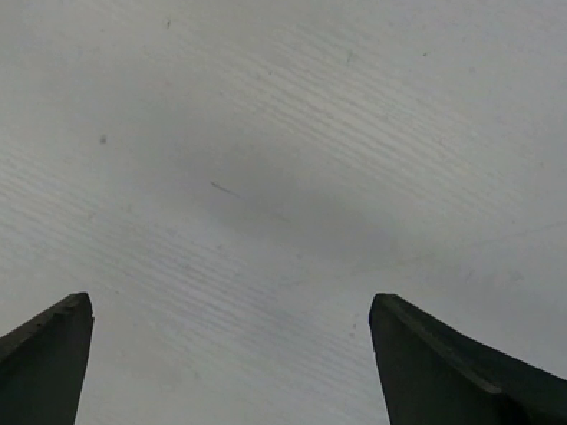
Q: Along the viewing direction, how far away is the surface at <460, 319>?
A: approx. 28.4 centimetres
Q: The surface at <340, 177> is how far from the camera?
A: approx. 27.6 centimetres
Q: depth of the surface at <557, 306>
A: approx. 28.3 centimetres
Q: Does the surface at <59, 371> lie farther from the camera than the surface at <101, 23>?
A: no
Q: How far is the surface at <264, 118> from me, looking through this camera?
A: approx. 27.3 centimetres
